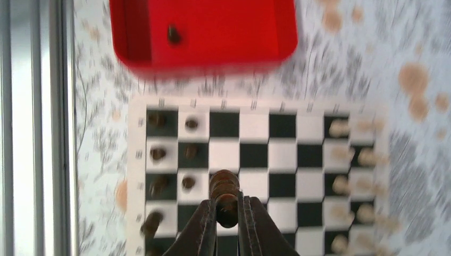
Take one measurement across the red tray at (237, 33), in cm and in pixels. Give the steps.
Physical size ≈ 18.8 cm
Edge pixels: (113, 39), (297, 39)
Size in pixels = 297 - 113 = 184 px
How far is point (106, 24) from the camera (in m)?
0.27
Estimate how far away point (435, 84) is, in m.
0.32
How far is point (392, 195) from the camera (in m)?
0.31
